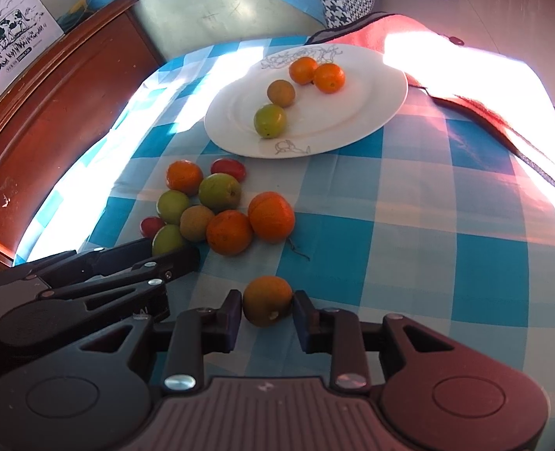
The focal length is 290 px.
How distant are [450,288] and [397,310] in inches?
1.42

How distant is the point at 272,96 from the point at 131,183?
6.92 inches

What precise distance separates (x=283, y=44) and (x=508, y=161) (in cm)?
33.4

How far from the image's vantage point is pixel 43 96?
0.28 meters

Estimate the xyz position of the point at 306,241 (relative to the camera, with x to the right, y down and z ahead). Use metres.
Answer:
(0.019, 0.010, 0.190)

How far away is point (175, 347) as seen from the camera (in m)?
0.07

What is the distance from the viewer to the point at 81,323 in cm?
9.0

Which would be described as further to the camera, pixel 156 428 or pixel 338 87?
pixel 338 87

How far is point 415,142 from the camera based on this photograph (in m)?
0.21

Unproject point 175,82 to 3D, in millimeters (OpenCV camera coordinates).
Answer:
(-163, -233, 409)

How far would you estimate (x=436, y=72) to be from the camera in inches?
8.83

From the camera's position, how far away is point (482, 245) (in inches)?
6.00

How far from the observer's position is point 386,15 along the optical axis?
27.0 cm

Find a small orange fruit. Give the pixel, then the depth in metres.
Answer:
(268, 300), 0.134 metres

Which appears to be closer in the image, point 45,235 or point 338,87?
point 338,87

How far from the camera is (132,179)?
11.46 inches

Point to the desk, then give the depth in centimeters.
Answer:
(425,216), 17.5 centimeters

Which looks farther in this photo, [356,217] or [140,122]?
[140,122]

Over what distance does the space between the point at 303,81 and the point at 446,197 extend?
18.1 centimetres
